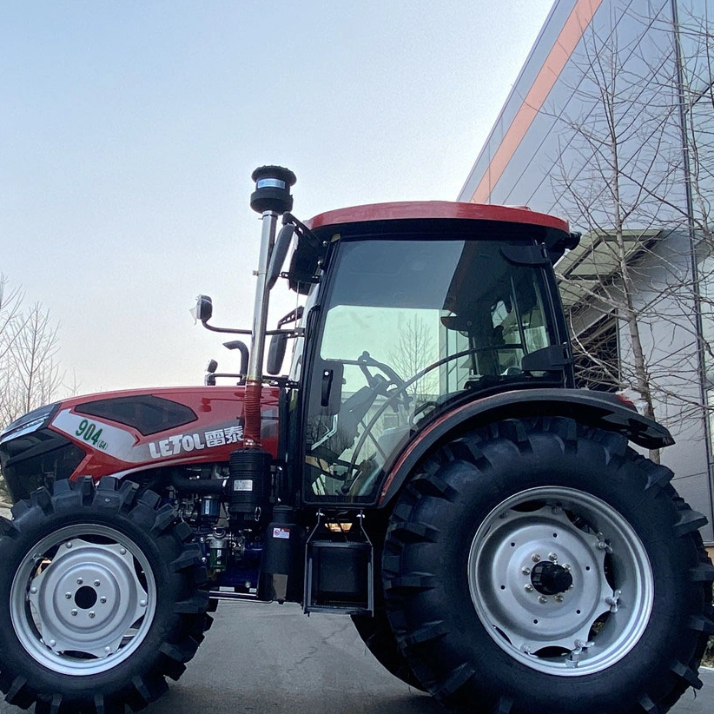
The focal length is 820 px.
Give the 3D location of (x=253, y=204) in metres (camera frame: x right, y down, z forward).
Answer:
(-0.54, -0.79, 4.26)

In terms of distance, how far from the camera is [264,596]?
3.96m

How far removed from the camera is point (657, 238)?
32.3ft

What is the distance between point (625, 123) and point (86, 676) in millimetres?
10246

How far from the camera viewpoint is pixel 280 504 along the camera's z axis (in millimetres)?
4162

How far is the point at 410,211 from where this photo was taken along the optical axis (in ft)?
13.5

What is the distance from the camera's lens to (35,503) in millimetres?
3924

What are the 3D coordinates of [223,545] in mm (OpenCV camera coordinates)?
(-719, 1019, 4377)

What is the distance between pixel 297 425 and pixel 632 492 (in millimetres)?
1673

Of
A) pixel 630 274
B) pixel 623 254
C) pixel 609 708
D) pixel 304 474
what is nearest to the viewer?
pixel 609 708

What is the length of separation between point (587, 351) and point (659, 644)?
23.4 feet

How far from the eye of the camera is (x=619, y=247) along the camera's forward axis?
984 centimetres

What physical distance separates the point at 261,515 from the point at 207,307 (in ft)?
3.66

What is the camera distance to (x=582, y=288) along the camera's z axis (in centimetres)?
968

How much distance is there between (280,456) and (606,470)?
1693mm

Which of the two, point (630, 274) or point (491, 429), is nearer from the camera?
point (491, 429)

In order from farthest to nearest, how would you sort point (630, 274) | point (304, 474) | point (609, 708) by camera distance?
point (630, 274), point (304, 474), point (609, 708)

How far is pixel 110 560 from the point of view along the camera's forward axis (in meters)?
3.91

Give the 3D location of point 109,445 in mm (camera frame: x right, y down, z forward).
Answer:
(-1385, 492, 4535)

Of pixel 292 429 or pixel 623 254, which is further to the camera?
pixel 623 254

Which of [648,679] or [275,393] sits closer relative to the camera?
[648,679]

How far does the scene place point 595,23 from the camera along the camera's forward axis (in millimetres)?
14841

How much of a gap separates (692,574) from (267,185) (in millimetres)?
2729
